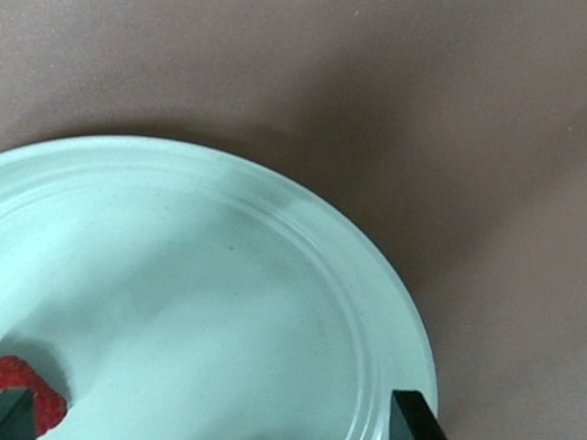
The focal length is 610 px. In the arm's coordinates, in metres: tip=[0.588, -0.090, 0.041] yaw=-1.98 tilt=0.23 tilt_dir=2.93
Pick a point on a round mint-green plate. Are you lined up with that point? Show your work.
Round mint-green plate: pixel (224, 328)
Going straight down, the gripper lands at: (215, 319)
Error right in the image ~ 0.003 m
Error up in the image ~ -0.003 m
Image right, in the arm's axes = (cos(yaw), sin(yaw)) = (cos(-1.98), sin(-1.98)) = (-0.398, -0.917)
Image up, in the arm's axes = (-sin(yaw), cos(yaw)) = (0.917, -0.398)
Move = error right * image right + error up * image up = 0.003 * (-0.398, -0.917) + (-0.003) * (0.917, -0.398) = (-0.004, -0.002) m
Target = tip + move = (0.588, -0.090) + (-0.004, -0.002) = (0.584, -0.092) m
Distance to move = sqrt((-0.004)**2 + (-0.002)**2) = 0.004 m
Lined up (within 0.02 m)? 0.004 < 0.02, so yes
